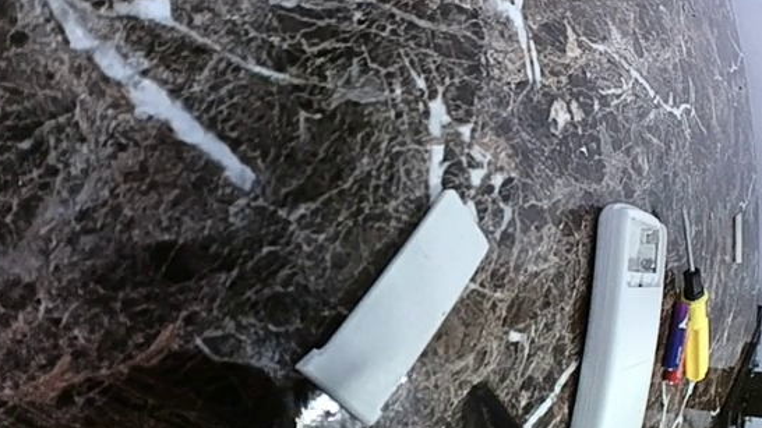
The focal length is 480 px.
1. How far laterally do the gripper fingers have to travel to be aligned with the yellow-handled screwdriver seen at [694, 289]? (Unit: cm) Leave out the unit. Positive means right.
20.0
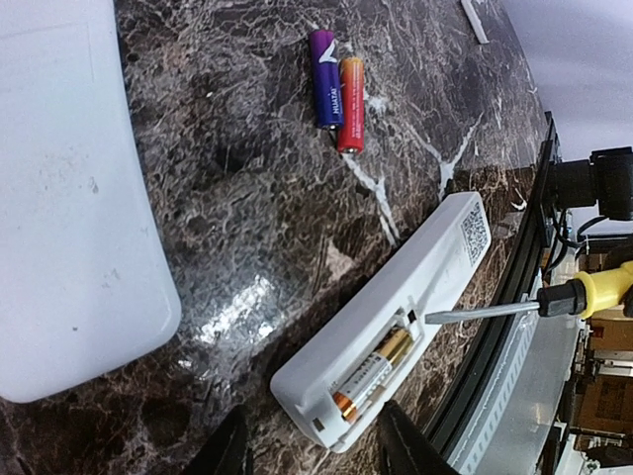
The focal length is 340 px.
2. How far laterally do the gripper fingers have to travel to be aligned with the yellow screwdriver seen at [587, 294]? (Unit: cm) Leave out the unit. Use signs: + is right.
10.5
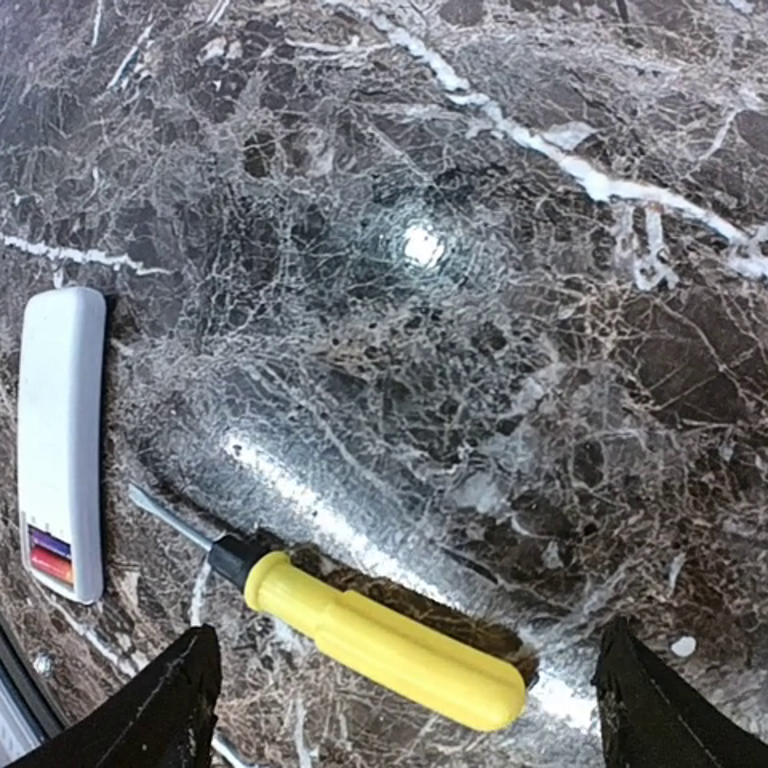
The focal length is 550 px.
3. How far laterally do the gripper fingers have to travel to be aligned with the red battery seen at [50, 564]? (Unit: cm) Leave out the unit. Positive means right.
-15.8
